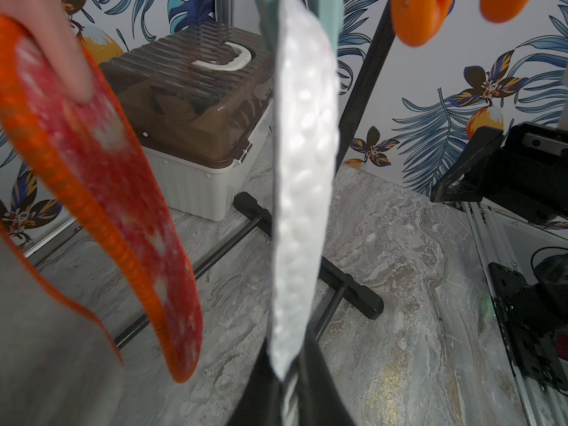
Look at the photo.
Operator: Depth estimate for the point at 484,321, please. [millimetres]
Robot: 418
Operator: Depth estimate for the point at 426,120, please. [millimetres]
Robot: 560
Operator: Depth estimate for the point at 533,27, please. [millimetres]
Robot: 398
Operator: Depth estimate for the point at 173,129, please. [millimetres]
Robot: 321
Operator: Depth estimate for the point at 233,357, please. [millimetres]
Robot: 317
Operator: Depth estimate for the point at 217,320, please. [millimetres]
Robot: 341
